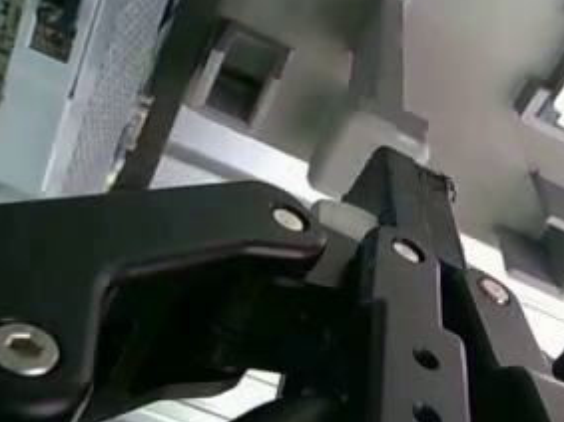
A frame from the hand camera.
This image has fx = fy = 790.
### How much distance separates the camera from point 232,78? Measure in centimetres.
I'd estimate 35.2 cm.

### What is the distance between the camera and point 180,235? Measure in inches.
3.9 in.

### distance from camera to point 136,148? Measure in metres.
It's about 0.381 m away.

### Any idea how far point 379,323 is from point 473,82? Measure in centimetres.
The distance is about 28.2 cm.

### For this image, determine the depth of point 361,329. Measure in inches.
It's 3.9 in away.

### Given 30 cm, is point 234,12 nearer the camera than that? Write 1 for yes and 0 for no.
0

